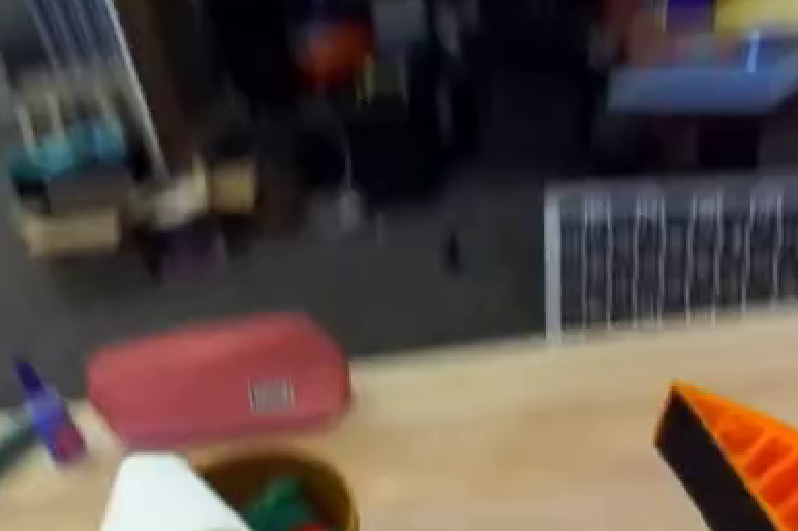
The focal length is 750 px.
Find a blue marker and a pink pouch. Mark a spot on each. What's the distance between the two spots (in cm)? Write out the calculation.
Blue marker: at (42, 412), depth ≈ 68.0 cm
Pink pouch: at (218, 379), depth ≈ 64.6 cm
Difference in the image plane ≈ 16.6 cm
Depth difference = 68.0 − 64.6 = 3.4 cm
Total distance = √(difference in the image plane² + depth difference²) = √(16.6² + 3.4²) = 16.9 cm
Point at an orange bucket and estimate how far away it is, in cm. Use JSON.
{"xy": [288, 523], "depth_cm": 47.6}
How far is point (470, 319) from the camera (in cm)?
234.9
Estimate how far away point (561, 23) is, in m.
1.841
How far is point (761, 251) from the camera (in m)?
1.466
